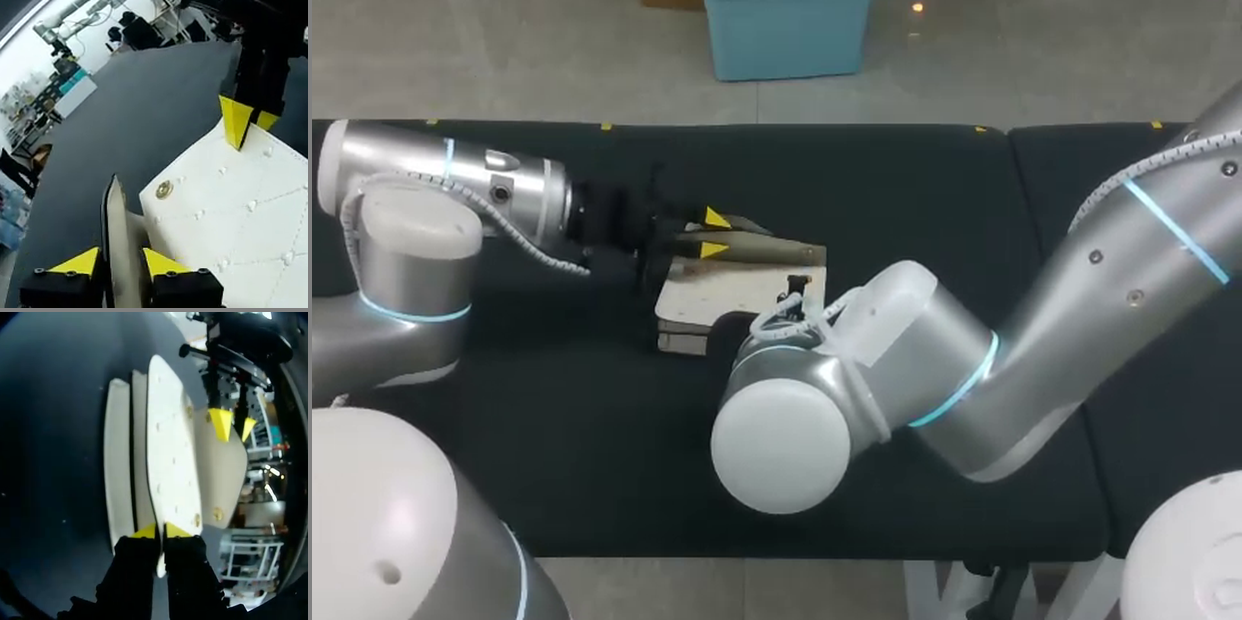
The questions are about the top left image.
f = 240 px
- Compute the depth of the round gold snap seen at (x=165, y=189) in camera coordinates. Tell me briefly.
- Close to 8.1 in.
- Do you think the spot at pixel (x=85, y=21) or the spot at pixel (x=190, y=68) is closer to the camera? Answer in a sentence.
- The spot at pixel (x=190, y=68) is in front.
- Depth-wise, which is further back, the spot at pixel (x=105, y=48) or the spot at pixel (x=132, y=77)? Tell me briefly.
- The spot at pixel (x=105, y=48), I'd say.
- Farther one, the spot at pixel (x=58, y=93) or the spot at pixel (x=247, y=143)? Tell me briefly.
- The spot at pixel (x=58, y=93), by depth.
